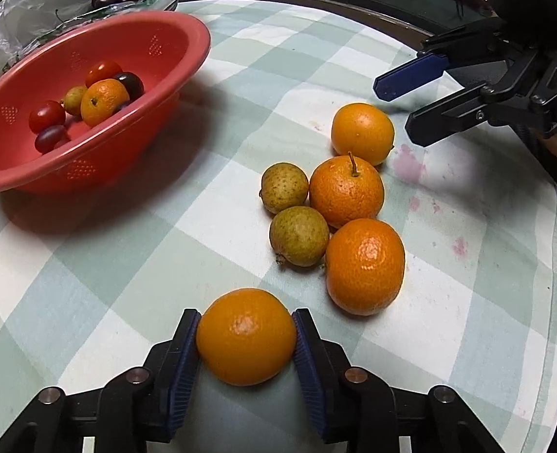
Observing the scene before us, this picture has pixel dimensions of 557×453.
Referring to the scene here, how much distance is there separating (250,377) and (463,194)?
0.570ft

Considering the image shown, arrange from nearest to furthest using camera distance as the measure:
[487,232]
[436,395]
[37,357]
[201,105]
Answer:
[436,395] < [37,357] < [487,232] < [201,105]

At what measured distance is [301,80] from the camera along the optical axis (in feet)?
0.734

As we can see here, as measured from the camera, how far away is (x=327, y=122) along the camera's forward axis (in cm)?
19.7

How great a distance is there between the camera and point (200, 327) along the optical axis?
3.92 inches

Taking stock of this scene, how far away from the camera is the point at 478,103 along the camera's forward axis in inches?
4.43

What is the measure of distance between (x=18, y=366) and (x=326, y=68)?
0.309 meters

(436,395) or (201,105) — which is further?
(201,105)

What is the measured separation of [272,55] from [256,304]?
0.237 m

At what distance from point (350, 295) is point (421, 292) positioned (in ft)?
0.175

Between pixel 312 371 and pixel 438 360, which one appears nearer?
pixel 312 371

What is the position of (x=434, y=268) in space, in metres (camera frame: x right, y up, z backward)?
(0.084, -0.021, -0.145)

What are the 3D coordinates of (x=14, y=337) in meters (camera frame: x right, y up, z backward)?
(-0.138, -0.058, -0.105)

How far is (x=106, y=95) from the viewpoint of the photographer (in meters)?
0.162

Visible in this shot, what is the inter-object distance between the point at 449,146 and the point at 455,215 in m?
0.067

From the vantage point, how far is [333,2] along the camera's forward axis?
5.382 ft

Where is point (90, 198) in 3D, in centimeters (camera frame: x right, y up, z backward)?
(-11.1, 1.8, -15.3)

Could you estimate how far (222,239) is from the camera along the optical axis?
14.6cm

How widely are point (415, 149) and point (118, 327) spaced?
211 millimetres

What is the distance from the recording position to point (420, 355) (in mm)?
121

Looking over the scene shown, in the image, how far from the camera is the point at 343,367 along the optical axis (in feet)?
0.274

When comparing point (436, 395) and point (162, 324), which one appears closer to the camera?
point (436, 395)

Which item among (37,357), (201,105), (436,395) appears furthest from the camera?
(201,105)
